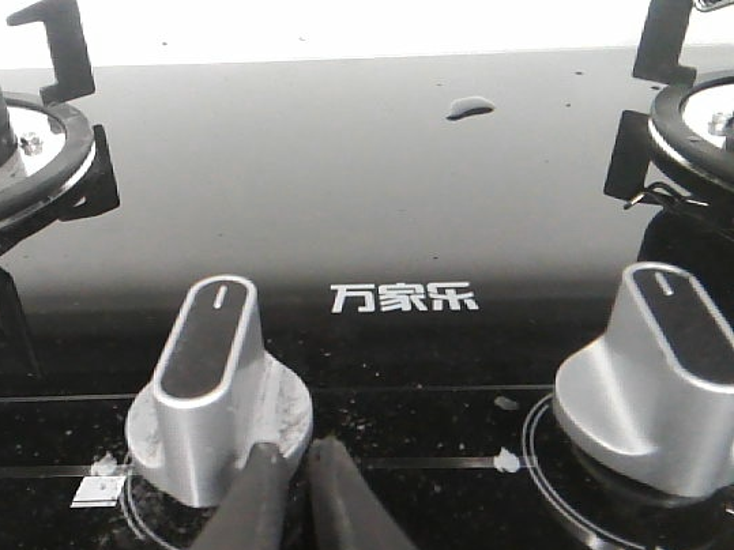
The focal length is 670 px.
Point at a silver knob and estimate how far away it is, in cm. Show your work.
Location: (644, 395)
Opposite edges: (643, 263), (643, 482)
Size in the image = 482 - 263 = 219 px
Actual size ≈ 4.9 cm
Depth = focal length × actual size / size in the image = 670 × 4.9 / 219 = 15.0 cm
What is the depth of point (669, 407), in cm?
13.2
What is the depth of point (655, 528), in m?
0.148
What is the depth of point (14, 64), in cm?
53.2
